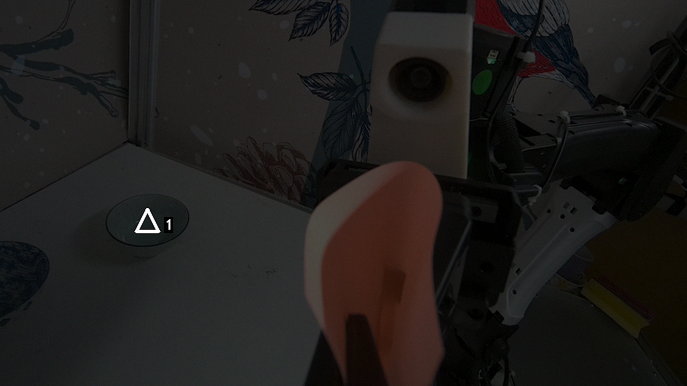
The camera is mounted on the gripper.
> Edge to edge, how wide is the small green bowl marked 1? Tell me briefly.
The small green bowl marked 1 is approximately 9.9 cm in width.
